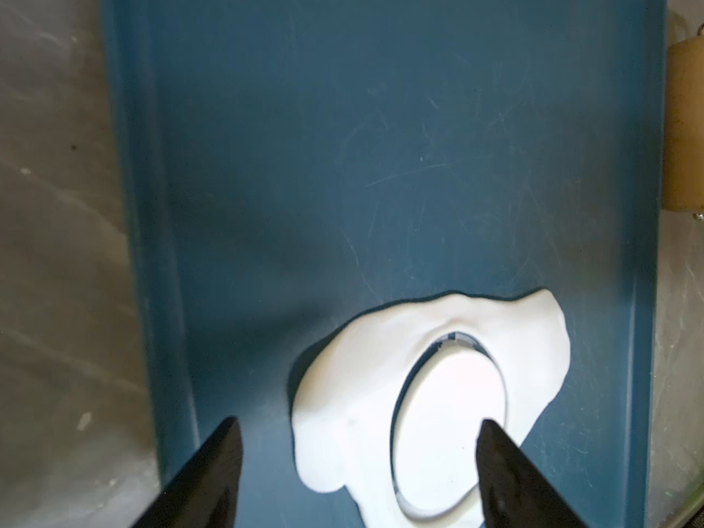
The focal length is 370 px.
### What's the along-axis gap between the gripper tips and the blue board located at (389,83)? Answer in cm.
7.7 cm

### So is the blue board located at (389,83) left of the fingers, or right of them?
right

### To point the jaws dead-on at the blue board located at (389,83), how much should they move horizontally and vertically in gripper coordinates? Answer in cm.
1.3 cm right, 7.2 cm up

